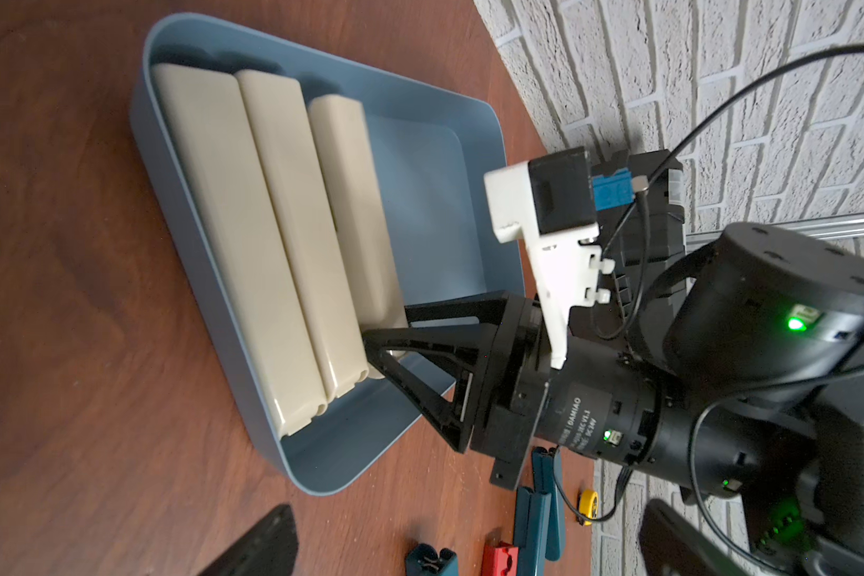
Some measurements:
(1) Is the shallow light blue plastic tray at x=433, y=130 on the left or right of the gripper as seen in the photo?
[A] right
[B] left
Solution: B
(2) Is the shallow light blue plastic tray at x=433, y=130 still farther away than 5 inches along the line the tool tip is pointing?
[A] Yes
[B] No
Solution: A
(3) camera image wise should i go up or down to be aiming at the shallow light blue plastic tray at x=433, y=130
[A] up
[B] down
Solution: A
